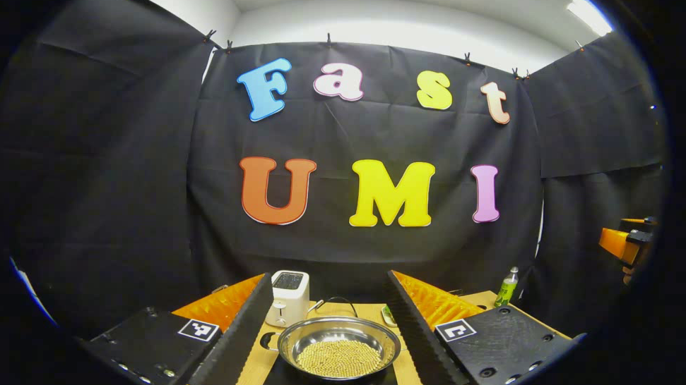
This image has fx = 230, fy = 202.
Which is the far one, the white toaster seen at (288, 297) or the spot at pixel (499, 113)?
spot at pixel (499, 113)
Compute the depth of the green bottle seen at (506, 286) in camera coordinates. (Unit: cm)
61.6
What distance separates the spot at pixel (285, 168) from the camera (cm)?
91.4
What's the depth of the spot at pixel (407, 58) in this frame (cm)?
94.5
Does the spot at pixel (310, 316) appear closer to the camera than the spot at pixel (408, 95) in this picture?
Yes
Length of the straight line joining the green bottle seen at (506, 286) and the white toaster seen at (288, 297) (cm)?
77.7
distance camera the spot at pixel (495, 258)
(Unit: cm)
95.8
